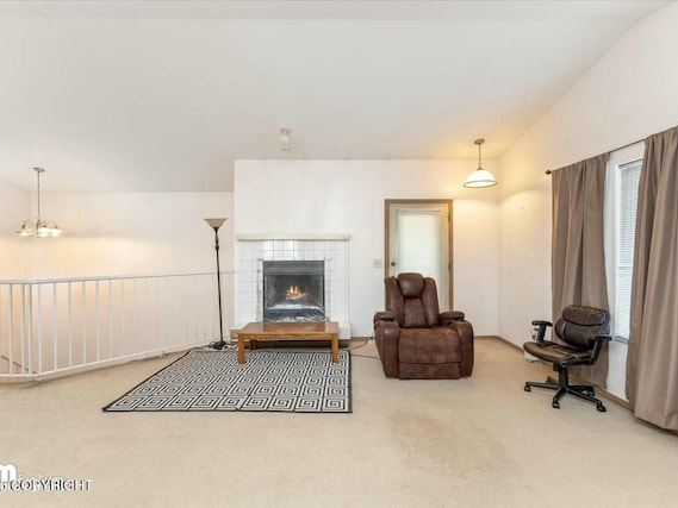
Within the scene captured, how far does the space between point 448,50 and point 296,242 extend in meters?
3.10

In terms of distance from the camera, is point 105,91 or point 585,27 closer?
point 585,27

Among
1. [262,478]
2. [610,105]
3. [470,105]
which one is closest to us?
[262,478]

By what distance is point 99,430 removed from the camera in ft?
8.17

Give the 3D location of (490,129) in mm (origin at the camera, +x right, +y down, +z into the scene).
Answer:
(1931, -1596, 4367)

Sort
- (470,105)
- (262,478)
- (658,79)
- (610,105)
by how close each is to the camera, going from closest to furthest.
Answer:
(262,478) < (658,79) < (610,105) < (470,105)

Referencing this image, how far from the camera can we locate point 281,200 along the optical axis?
16.9ft

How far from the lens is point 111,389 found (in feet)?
10.6

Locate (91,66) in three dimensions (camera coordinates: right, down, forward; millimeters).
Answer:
(-2305, -1752, 3232)

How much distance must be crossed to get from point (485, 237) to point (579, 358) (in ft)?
8.58

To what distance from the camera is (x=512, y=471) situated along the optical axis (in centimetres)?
199

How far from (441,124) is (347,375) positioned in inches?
125

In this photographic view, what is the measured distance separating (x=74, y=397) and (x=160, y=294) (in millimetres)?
3176

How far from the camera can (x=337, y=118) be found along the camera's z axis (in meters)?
4.13

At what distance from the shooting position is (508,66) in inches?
130

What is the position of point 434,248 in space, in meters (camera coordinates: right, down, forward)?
(1.45, -0.09, 5.20)

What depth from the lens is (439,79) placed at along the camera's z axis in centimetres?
347

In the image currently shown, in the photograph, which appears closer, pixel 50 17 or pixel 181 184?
pixel 50 17

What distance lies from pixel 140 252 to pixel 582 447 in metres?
6.56

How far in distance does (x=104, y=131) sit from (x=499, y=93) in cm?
466

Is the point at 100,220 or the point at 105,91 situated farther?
the point at 100,220

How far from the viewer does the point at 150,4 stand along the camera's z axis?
2590 mm

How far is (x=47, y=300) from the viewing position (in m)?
6.08
